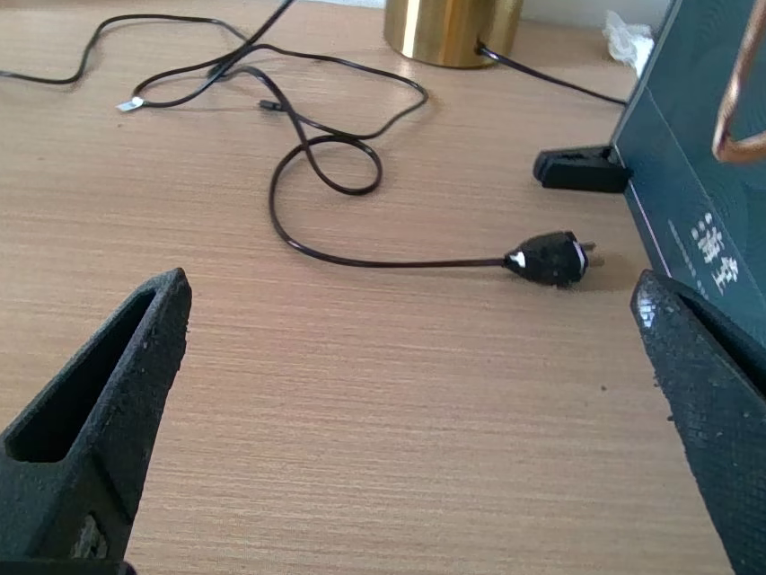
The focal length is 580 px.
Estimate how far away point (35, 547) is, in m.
0.06
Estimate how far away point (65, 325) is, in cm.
28.9
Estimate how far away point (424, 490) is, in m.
0.25
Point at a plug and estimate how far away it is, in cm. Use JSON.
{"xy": [550, 260], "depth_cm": 32.0}
